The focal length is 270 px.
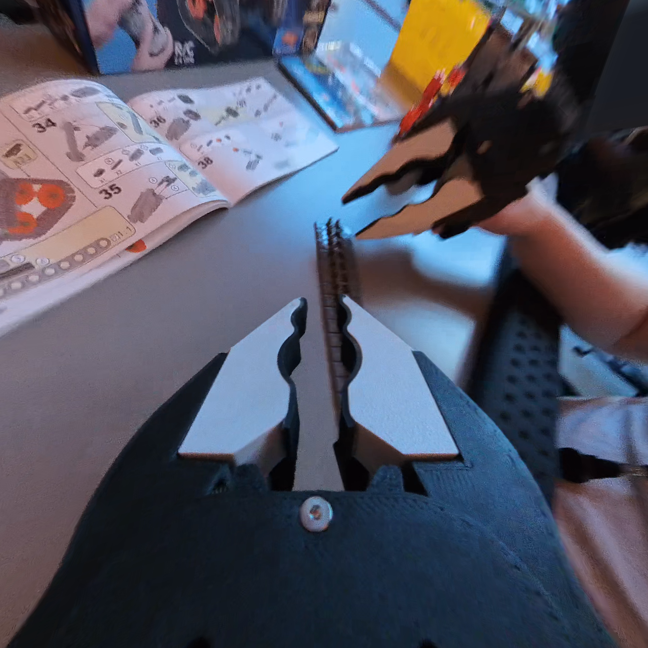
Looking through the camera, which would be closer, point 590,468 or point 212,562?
point 212,562

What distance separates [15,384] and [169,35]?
32.1 cm

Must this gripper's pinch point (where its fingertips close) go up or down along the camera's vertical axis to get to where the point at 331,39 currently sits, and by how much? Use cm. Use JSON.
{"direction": "up", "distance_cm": 46.6}

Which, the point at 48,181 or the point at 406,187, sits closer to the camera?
the point at 48,181

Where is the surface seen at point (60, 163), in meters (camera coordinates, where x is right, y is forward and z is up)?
(-0.172, 0.178, 0.105)

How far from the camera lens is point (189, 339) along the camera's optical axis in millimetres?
180

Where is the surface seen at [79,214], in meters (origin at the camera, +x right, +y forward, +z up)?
(-0.158, 0.175, 0.070)

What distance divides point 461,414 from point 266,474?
55mm

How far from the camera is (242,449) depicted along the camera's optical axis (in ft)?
0.213

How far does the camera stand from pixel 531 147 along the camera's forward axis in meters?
0.204

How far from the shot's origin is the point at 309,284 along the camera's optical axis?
0.236 meters

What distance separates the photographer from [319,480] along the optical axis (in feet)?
0.576

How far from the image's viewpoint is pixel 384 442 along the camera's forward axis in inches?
2.59

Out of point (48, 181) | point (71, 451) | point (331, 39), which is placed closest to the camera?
point (71, 451)

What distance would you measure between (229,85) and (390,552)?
412 mm

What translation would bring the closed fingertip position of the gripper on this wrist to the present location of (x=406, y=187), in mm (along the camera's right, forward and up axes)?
(85, 123, 124)

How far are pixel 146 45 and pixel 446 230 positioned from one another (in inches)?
12.60

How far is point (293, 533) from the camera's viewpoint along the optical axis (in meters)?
0.048

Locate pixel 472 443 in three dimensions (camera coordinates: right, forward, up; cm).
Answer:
(3.6, 6.6, -2.9)

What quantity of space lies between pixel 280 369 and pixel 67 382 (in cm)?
13.7

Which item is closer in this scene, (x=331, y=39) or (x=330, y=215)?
(x=330, y=215)

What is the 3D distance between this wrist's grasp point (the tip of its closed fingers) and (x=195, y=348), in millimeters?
93

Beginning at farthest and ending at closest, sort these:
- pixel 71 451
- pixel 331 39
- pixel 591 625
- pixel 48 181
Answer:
pixel 331 39
pixel 48 181
pixel 71 451
pixel 591 625

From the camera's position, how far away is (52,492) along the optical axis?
0.419 feet

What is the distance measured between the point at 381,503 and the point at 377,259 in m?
0.258

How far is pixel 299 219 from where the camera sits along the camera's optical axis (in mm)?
262

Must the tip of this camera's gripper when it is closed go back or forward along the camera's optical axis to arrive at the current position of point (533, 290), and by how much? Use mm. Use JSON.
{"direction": "forward", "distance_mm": 195}
